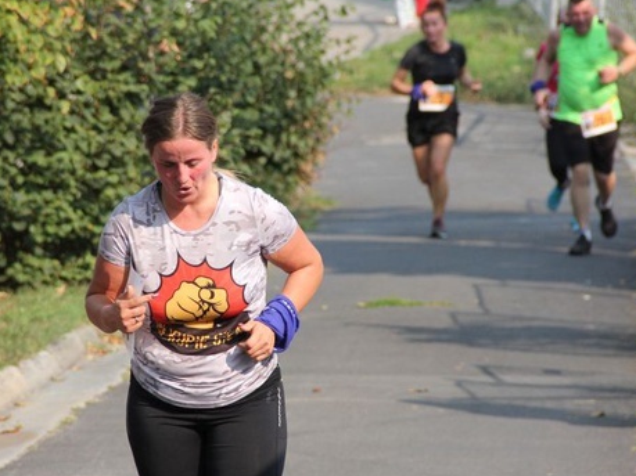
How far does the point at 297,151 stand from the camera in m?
29.4

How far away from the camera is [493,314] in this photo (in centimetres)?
2231

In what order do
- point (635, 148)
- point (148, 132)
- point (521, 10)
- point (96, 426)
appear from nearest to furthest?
point (148, 132) → point (96, 426) → point (635, 148) → point (521, 10)

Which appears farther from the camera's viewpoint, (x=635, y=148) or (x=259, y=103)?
(x=635, y=148)

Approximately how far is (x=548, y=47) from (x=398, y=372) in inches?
304

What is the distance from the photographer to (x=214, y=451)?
1021cm

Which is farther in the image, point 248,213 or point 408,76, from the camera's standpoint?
point 408,76

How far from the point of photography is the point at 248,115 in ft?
90.1

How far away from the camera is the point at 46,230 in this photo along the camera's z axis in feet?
76.9

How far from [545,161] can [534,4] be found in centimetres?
2033

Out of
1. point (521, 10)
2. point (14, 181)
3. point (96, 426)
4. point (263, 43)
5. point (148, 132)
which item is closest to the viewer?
point (148, 132)

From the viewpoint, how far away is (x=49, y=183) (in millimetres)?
23513

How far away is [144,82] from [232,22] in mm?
2105

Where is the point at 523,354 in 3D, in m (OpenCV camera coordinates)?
(1.20, 0.69, 20.09)

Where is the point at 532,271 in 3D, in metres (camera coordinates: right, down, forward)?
(1.57, 0.25, 25.10)

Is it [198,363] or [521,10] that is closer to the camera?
[198,363]

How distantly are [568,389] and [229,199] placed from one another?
27.5 feet

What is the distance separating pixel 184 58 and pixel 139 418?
53.8ft

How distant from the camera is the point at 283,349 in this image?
33.7ft

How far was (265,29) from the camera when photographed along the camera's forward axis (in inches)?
1110

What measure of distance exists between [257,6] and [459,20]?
28.7 meters

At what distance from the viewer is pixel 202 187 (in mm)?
10073

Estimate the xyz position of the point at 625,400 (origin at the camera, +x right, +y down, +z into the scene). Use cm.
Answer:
(160, 84, 1777)
